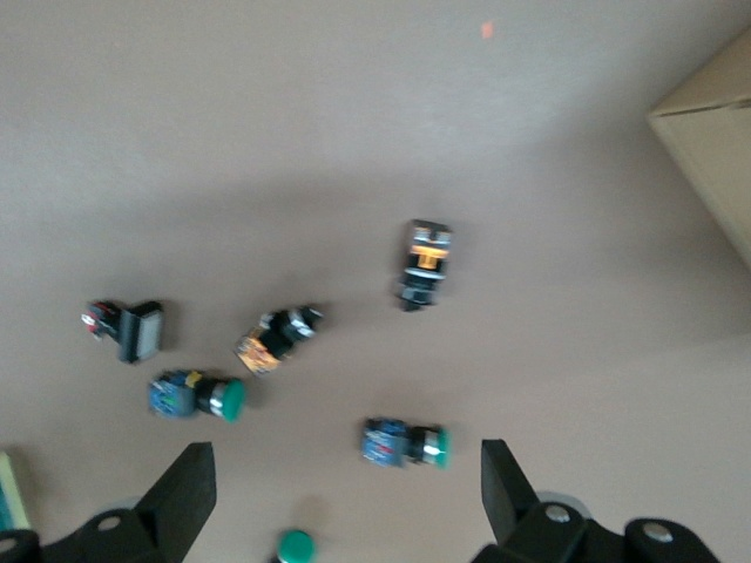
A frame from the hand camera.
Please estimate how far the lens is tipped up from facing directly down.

16°.

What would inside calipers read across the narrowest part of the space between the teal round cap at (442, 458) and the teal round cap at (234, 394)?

18cm.

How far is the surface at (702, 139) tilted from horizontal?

90°.

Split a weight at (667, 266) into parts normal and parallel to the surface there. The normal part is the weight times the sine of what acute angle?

90°.

